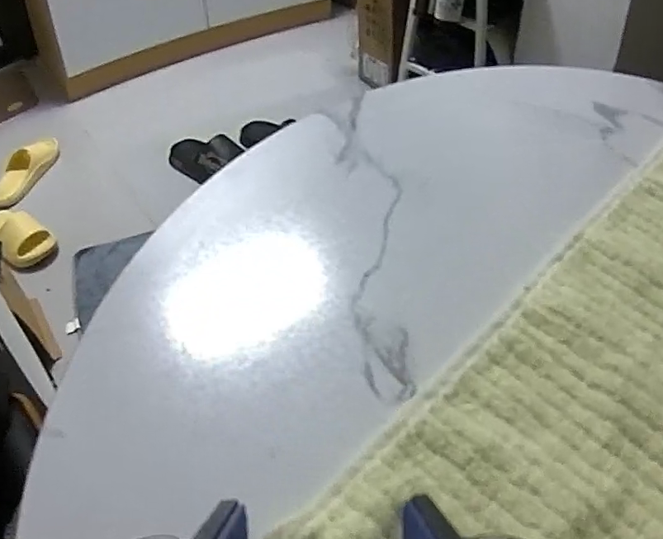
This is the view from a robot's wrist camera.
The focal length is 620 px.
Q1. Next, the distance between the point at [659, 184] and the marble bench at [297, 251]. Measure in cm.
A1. They're about 17.2 cm apart.

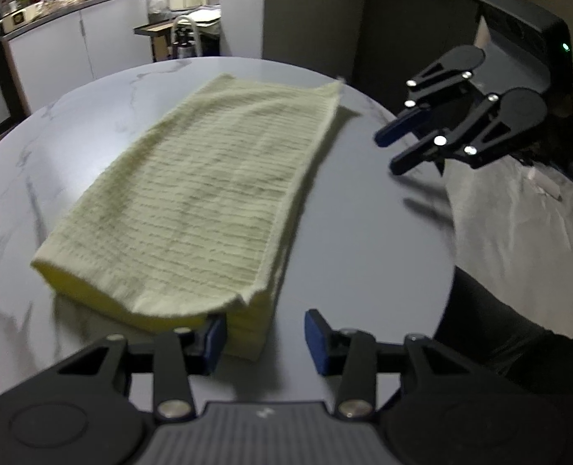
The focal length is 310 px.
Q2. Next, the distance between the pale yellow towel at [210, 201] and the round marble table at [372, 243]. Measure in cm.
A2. They're about 11.6 cm apart.

